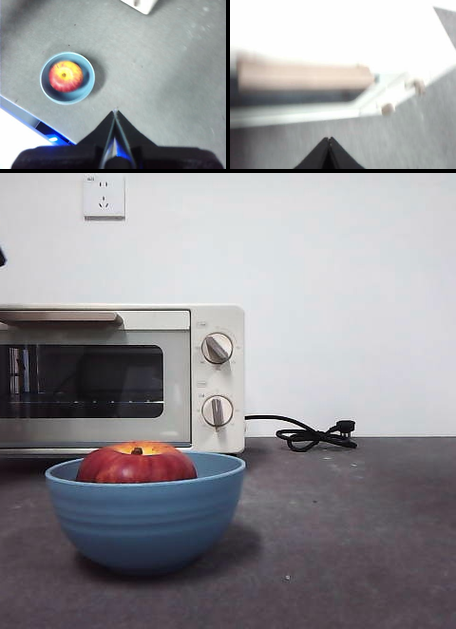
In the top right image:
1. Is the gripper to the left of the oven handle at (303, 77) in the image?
No.
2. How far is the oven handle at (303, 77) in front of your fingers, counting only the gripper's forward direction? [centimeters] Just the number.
8.9
